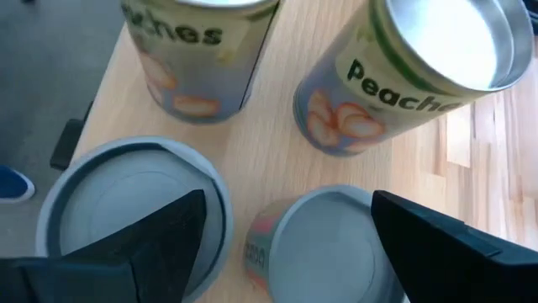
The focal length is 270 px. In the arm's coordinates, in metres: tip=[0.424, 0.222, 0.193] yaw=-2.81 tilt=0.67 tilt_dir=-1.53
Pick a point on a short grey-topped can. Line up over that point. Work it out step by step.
Short grey-topped can: at (331, 244)
Spot straight below the gripper: (292, 200)
Offset right in the picture ≈ 0.016 m
Offset up in the picture ≈ -0.017 m
Picture right, in the arm's axes = (cos(yaw), sin(yaw)) = (cos(-2.81), sin(-2.81)) = (-0.946, -0.326)
Picture up, in the arm's axes = (-sin(yaw), cos(yaw)) = (0.326, -0.946)
Move = offset right * picture right + offset up * picture up = 0.016 * (-0.946, -0.326) + (-0.017) * (0.326, -0.946) = (-0.021, 0.011) m
Goal = tip + move = (0.424, 0.222) + (-0.021, 0.011) = (0.403, 0.233) m
Distance to move = sqrt((-0.021)^2 + 0.011^2) = 0.024 m
Already lined up (within 0.02 m)? 0.024 >= 0.02, so no
